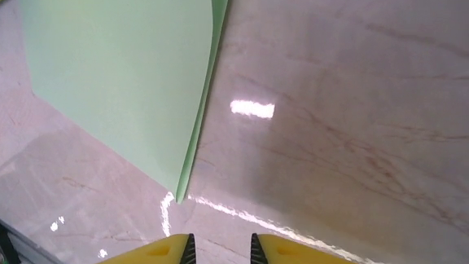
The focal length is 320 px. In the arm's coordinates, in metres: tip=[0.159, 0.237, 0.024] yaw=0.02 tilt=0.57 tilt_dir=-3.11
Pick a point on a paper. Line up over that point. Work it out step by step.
Paper: pixel (124, 11)
Going straight down, the gripper lands at: (252, 213)
Error right in the image ≈ -0.046 m
Error up in the image ≈ 0.062 m
Image right, in the arm's axes = (cos(yaw), sin(yaw)) = (cos(0.02), sin(0.02)) = (1.000, 0.020)
Image up, in the arm's axes = (-sin(yaw), cos(yaw)) = (-0.020, 1.000)
Move = error right × image right + error up × image up = -0.046 × (1.000, 0.020) + 0.062 × (-0.020, 1.000) = (-0.047, 0.061) m
New position = tip + move = (0.159, 0.237) + (-0.047, 0.061) = (0.112, 0.298) m
Distance to move = √((-0.047)² + 0.061²) = 0.077 m
Already lined up (within 0.02 m)? 0.077 ≥ 0.02, so no
